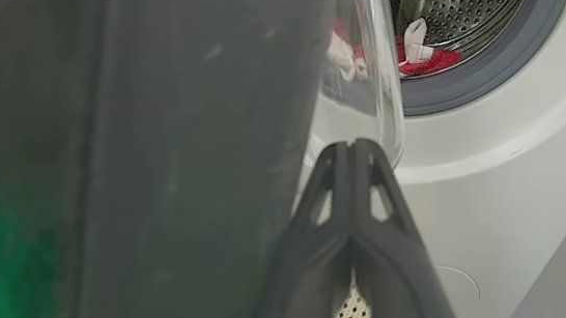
Which is the closer of the two, point (x=563, y=32) or point (x=553, y=194)? -> Point (x=563, y=32).
Which is the closer of the two, point (x=520, y=36) or point (x=527, y=268)? -> Point (x=520, y=36).
Find the distance between point (x=459, y=71) and the camera. -> 49.6cm.
